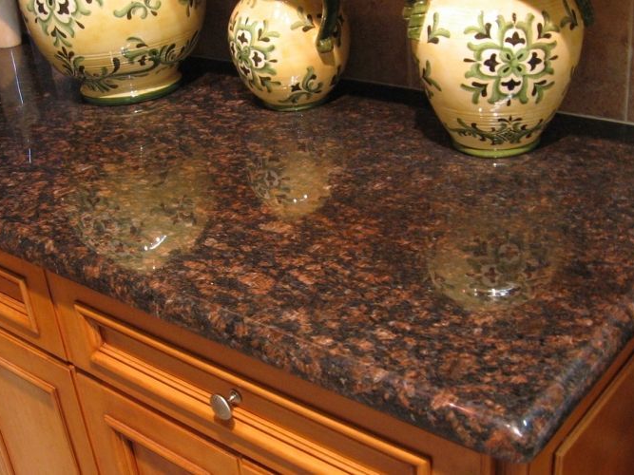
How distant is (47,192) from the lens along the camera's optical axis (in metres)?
0.99

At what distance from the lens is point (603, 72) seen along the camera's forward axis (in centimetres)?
103

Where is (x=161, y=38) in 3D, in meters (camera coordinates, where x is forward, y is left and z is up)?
(1.21, 0.23, 0.29)

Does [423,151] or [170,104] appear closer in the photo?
[423,151]

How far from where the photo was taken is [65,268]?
2.76 feet

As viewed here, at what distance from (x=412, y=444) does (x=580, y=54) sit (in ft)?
1.71

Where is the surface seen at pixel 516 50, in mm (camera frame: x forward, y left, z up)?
(869, -204, 191)

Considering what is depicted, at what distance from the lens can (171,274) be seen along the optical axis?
789 mm

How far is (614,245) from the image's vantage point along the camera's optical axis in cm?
77

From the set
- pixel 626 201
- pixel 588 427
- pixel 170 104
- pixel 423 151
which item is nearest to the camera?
pixel 588 427

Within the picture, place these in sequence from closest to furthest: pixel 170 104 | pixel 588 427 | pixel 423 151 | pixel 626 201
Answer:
1. pixel 588 427
2. pixel 626 201
3. pixel 423 151
4. pixel 170 104

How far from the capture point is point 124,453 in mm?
1005

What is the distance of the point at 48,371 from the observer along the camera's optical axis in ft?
3.40

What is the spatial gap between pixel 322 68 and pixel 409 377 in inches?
23.4

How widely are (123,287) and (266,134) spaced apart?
393mm

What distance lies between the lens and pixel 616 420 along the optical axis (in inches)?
31.0

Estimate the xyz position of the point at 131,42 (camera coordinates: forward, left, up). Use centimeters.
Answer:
(119, 27, 28)

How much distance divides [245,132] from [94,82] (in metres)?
0.28

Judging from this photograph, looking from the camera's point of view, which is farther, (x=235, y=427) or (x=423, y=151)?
(x=423, y=151)

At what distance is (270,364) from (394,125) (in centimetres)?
49

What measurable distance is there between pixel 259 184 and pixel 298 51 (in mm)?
221

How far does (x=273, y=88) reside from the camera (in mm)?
1127

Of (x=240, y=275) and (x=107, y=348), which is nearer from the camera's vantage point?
(x=240, y=275)
